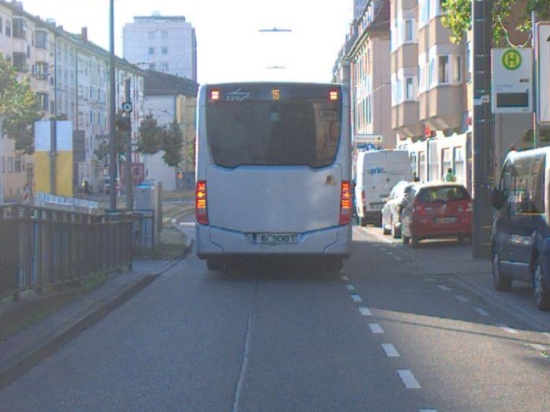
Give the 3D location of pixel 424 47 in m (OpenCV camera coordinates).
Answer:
(6.65, -6.71, 60.52)

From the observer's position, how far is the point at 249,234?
21688mm

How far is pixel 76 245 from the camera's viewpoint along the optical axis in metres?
18.1

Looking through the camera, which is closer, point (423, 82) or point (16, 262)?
point (16, 262)

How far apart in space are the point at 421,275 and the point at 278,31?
133 feet

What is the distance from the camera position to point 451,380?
10.8 meters

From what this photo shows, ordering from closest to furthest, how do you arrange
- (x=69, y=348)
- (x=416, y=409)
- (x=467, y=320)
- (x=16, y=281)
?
(x=416, y=409) → (x=69, y=348) → (x=16, y=281) → (x=467, y=320)

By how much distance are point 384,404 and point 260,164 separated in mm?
12124

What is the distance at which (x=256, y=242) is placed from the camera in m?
21.6

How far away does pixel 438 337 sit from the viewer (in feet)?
45.8

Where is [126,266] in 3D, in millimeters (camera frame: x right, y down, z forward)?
(-2560, 1000, 23712)

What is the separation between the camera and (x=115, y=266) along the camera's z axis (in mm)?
21863

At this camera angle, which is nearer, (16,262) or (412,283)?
(16,262)

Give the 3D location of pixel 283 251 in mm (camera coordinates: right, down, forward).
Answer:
(138, 676, 21545)

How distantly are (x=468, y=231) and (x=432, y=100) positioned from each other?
2610cm

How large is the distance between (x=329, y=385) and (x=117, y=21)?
13.8 meters

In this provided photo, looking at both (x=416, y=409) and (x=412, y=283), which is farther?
(x=412, y=283)

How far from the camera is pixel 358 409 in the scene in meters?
9.41

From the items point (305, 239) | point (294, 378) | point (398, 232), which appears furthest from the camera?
point (398, 232)

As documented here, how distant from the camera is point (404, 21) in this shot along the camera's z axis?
69190mm

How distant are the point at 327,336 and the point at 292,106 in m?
7.96

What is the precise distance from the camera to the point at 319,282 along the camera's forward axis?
70.1 feet

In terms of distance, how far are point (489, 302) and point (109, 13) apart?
8.71m
